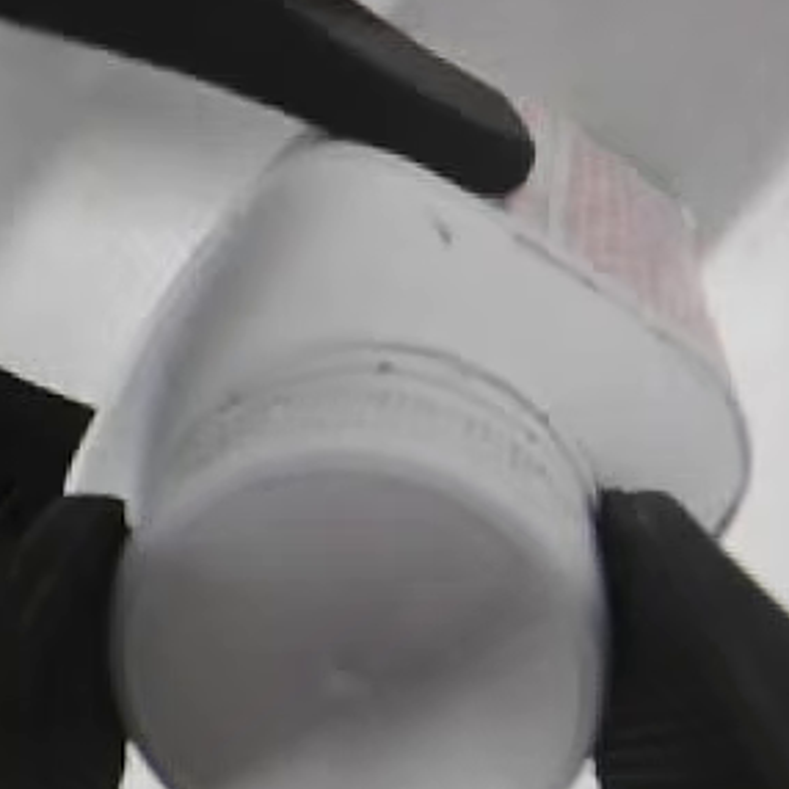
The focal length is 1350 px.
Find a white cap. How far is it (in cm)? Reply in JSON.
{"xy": [362, 608], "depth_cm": 10.1}
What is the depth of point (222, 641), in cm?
10.3
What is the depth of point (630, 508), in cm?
11.2
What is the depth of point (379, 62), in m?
0.130
